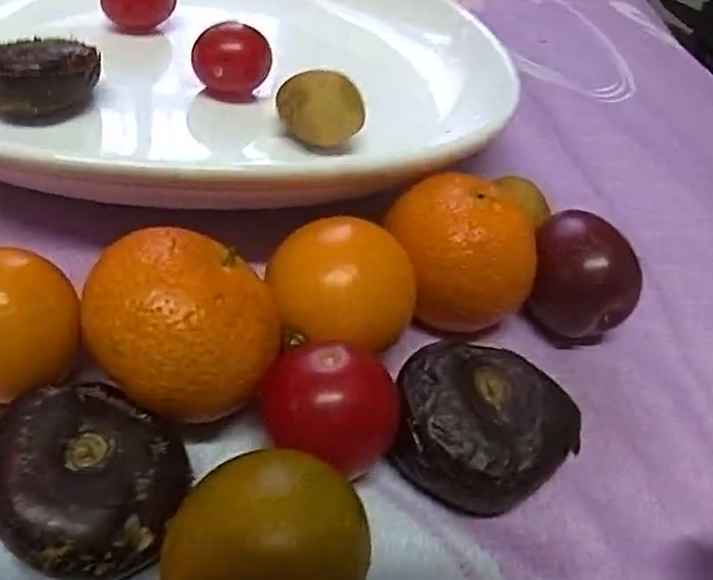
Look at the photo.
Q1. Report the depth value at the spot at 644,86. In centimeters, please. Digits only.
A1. 36.8

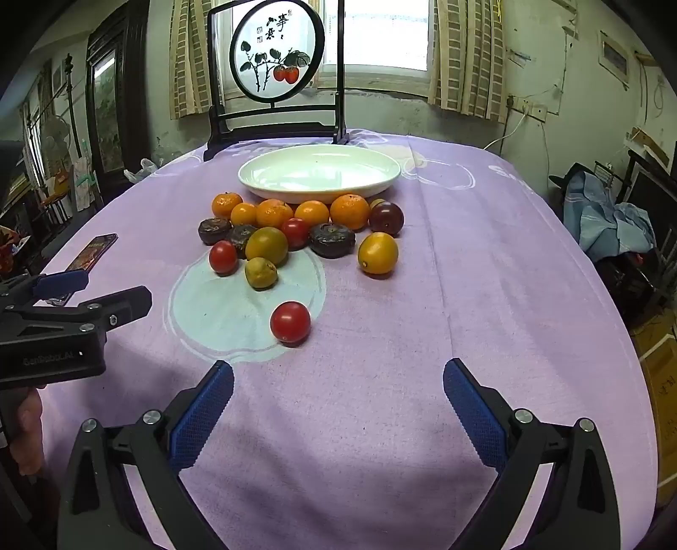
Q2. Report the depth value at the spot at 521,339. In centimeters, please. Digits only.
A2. 18.0

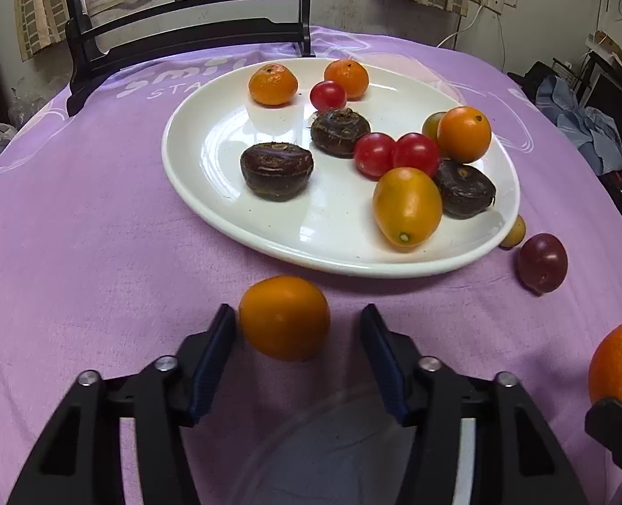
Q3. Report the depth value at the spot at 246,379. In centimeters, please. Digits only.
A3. 11.0

